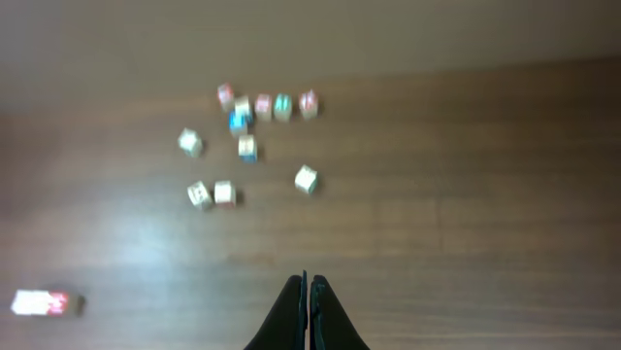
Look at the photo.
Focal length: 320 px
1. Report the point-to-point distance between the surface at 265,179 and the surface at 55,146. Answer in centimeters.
48.9 cm
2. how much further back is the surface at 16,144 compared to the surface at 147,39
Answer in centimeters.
11.9 cm
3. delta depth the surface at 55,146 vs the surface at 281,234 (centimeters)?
13.3 cm
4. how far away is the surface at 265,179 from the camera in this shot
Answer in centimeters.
60.9 cm
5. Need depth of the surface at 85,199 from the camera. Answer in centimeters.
62.4 cm
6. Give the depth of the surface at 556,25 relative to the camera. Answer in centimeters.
59.9 cm
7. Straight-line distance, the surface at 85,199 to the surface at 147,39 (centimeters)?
33.8 cm
